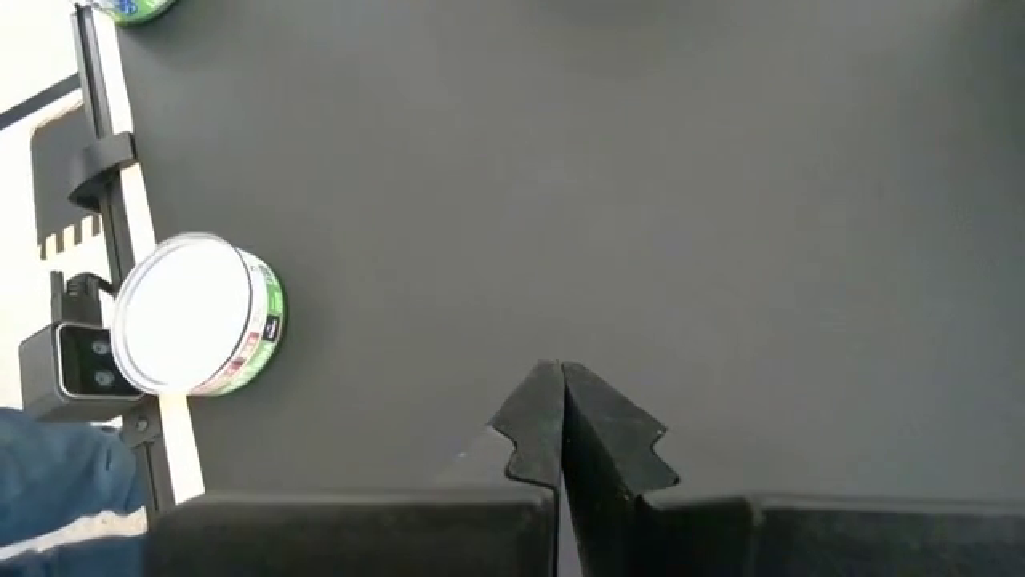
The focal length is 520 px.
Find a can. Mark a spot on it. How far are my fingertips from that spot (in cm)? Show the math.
Where the fingertips would meet: at (569, 379), depth ≈ 10.9 cm
Can: at (197, 326), depth ≈ 26.3 cm
Forward = object depth - fingertip depth = 26.3 - 10.9 = 15.4 cm
Right of the fingertips ≈ -17.4 cm
Down from the fingertips ≈ 0.0 cm
Distance = √(forward² + right² + down²) = √(15.4² + (-17.4)² + 0.0²) = 23.2 cm
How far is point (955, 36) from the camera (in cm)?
24.7
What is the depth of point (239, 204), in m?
0.32
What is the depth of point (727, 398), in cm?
22.9
